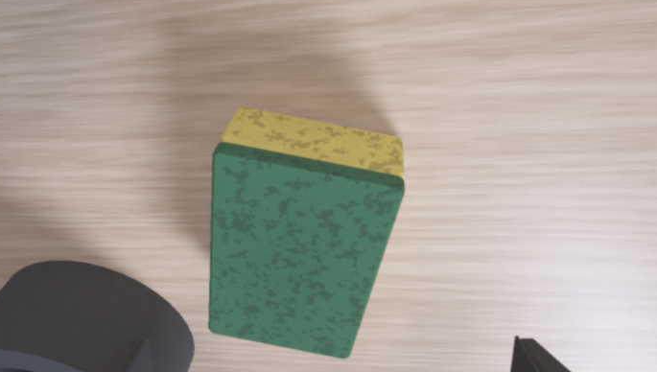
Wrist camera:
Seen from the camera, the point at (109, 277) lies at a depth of 0.215 m.
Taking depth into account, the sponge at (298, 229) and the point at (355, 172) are 0.028 m apart.
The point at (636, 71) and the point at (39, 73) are 0.190 m apart.
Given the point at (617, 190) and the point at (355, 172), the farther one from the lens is the point at (617, 190).
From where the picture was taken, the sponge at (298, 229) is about 0.152 m away.
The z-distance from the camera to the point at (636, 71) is 0.143 m.
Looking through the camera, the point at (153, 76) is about 0.159 m away.
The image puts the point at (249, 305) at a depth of 0.176 m.
